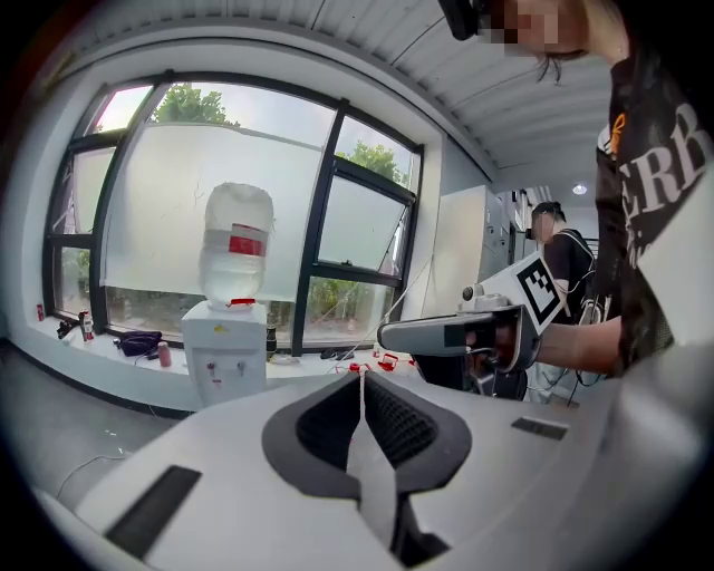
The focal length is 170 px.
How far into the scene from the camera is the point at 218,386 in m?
0.484

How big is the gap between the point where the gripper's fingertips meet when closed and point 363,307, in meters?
1.491

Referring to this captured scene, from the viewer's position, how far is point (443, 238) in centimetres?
131.2

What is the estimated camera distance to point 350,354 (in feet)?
4.601

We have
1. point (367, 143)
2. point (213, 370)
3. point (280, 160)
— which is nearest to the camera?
point (213, 370)

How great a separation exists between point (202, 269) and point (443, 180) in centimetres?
188.9

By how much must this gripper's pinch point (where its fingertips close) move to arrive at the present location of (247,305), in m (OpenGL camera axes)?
(-0.465, -0.023, -0.501)

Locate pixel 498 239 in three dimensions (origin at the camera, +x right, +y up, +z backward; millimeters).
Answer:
(1139, 389, -1134)

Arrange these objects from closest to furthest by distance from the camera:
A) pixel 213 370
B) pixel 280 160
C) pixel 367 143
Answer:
pixel 213 370
pixel 280 160
pixel 367 143

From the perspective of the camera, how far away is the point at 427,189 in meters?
1.483

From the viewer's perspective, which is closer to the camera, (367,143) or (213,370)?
(213,370)

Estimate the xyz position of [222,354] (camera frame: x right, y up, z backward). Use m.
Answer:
(-0.491, -0.244, -0.483)

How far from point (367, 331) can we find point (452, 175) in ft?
6.051

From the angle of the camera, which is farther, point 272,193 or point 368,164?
point 368,164

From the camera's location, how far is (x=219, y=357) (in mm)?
478

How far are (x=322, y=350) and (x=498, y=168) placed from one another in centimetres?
334.6

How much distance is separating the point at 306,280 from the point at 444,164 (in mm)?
1712

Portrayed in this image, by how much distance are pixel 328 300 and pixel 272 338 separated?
540 millimetres

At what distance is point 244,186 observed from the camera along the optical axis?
49.9 centimetres

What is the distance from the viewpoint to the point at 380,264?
1571mm

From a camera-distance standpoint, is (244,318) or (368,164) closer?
(244,318)

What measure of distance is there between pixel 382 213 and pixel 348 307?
920 mm

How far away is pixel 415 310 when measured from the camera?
149.9 centimetres

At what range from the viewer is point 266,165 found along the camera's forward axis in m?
0.998

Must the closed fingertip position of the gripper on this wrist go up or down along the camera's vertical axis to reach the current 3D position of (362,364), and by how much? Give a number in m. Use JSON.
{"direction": "down", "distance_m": 0.551}

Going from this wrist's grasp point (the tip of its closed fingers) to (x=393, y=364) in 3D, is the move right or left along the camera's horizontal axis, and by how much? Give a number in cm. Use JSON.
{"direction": "right", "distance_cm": 22.6}

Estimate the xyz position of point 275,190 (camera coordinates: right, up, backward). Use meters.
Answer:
(-0.617, 0.704, -1.058)
